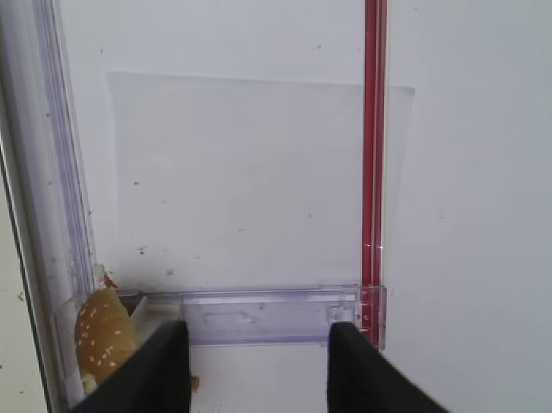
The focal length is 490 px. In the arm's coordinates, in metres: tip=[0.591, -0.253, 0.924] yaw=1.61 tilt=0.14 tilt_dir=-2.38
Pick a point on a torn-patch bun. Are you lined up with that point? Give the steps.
Torn-patch bun: at (103, 331)
Going straight down, the gripper lands at: (283, 209)
Gap right in the image: about -0.076 m
Gap up in the image: about -0.042 m
Image right, in the arm's axes = (cos(yaw), sin(yaw)) = (cos(1.61), sin(1.61)) = (-0.039, 0.999)
Image up, in the arm's axes = (-sin(yaw), cos(yaw)) = (-0.999, -0.039)
Move = gap right * image right + gap up * image up = -0.076 * (-0.039, 0.999) + (-0.042) * (-0.999, -0.039) = (0.045, -0.074) m
Goal = tip + move = (0.591, -0.253) + (0.045, -0.074) = (0.636, -0.327) m
Distance to move = sqrt(0.045^2 + (-0.074)^2) = 0.087 m
Lined up (within 0.02 m)? 0.087 >= 0.02, so no
